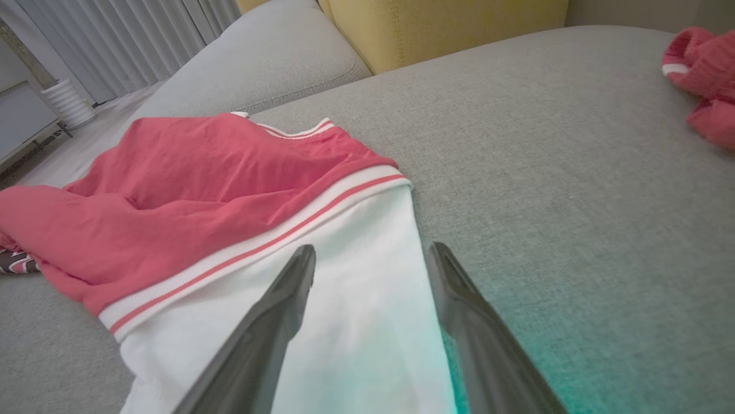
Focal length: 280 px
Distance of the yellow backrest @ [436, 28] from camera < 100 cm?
yes
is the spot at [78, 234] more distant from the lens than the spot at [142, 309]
yes
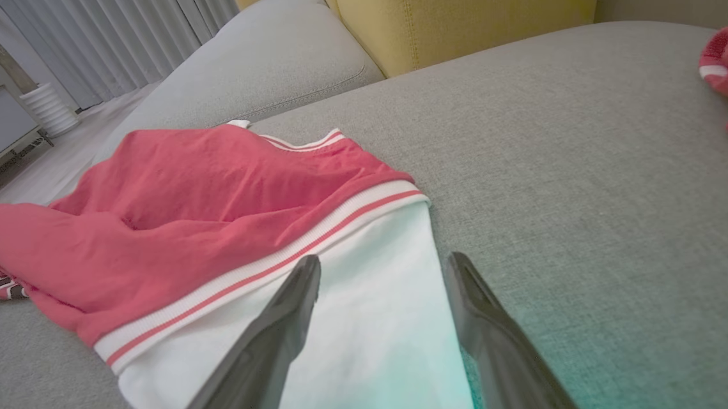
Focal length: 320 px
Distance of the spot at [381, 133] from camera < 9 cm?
no
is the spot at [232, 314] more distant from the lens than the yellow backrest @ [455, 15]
no
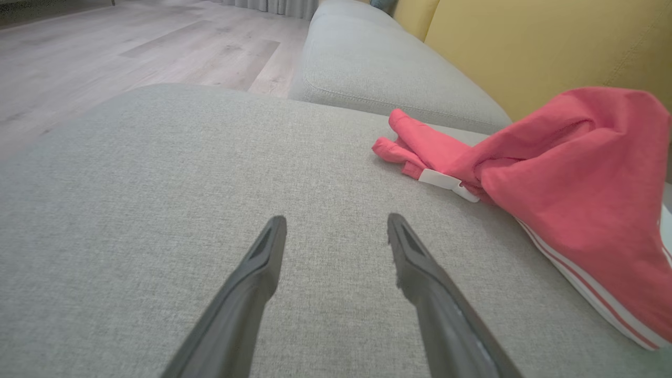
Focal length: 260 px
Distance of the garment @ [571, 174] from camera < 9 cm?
no
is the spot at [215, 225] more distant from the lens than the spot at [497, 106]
no
